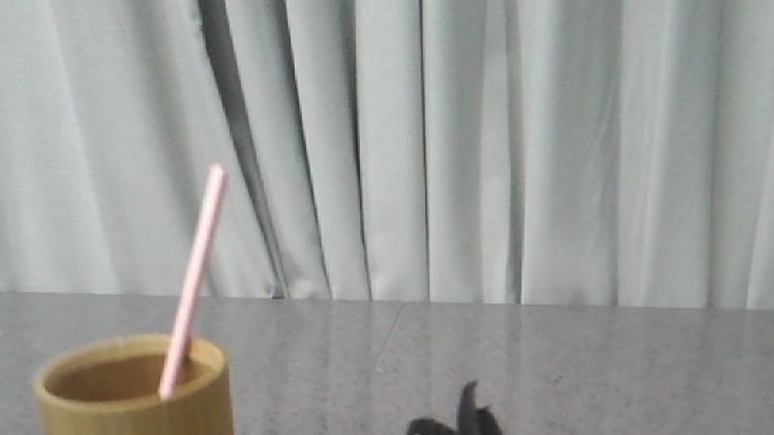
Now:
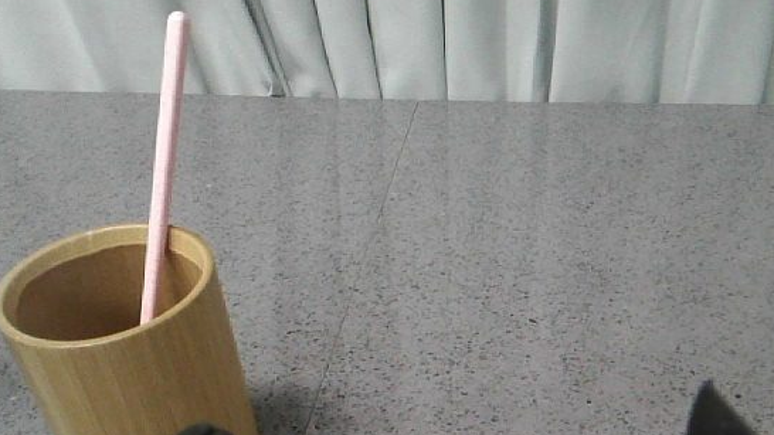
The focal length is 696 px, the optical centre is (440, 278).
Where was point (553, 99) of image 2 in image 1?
[524, 302]
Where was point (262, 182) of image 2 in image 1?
[259, 360]
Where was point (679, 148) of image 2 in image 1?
[638, 338]
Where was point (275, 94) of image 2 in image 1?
[275, 296]
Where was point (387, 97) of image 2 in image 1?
[377, 298]
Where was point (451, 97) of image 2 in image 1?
[433, 299]
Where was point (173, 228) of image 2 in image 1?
[194, 339]
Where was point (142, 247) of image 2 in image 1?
[163, 356]
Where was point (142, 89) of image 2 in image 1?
[154, 293]
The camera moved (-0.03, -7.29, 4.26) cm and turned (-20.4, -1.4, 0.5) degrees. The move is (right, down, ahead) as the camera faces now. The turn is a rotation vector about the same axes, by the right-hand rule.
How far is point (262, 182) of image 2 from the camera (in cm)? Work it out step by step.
Match in image 1: (259, 360)
Lens distortion: small
Without the rotation = (259, 360) rotated by (20.4, 1.4, -0.5) degrees = (273, 110)
Shift in y = 110 - 182 = -72 px
Pixels from centre = 110 - 278 = -168 px
Depth = (focal length * move down - pixels from centre * move ahead) / shift = (696 * (-7.29) - (-168) * 4.26) / (-72) = (-5073.84 - (-715.68)) / (-72) = -4358.16 / (-72) = 60.5 cm
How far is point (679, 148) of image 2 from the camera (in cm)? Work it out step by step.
Match in image 1: (638, 338)
Lens distortion: small
Without the rotation = (638, 338) rotated by (20.4, 1.4, -0.5) degrees = (663, 83)
Shift in y = 83 - 148 = -65 px
Pixels from centre = 83 - 278 = -195 px
Depth = (focal length * move down - pixels from centre * move ahead) / shift = (696 * (-7.29) - (-195) * 4.26) / (-65) = (-5073.84 - (-830.7)) / (-65) = -4243.14 / (-65) = 65.3 cm
